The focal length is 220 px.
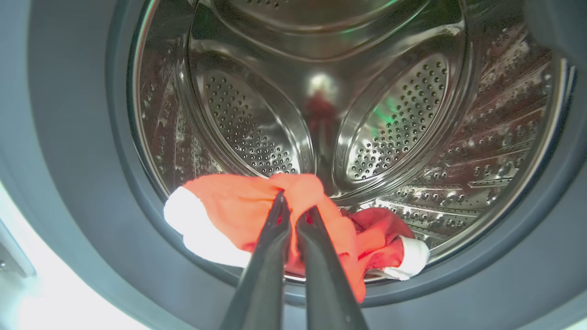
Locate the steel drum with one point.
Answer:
(404, 119)

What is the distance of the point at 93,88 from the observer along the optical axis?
0.138m

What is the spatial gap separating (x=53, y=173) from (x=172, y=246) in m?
0.107

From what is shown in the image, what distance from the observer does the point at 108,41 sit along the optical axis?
0.462 feet

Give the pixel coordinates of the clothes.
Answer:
(229,210)

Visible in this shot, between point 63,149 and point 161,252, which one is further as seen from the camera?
point 161,252

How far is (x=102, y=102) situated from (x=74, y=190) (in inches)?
2.49

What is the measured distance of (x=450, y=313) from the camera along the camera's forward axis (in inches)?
6.47

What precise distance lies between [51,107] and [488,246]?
0.946 feet

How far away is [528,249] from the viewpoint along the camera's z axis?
137 mm

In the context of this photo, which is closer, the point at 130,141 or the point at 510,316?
the point at 510,316

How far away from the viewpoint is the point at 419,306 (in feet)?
0.596

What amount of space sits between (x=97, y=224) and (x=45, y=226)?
0.026 metres

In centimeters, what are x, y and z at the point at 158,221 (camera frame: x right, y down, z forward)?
(-11.9, 3.9, 19.7)

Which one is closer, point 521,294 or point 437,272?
point 521,294

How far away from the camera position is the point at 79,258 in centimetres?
13.3

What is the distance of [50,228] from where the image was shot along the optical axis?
0.395 feet

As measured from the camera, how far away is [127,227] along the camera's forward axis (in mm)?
164

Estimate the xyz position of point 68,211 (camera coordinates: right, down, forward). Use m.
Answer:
(-0.127, 0.019, 0.122)
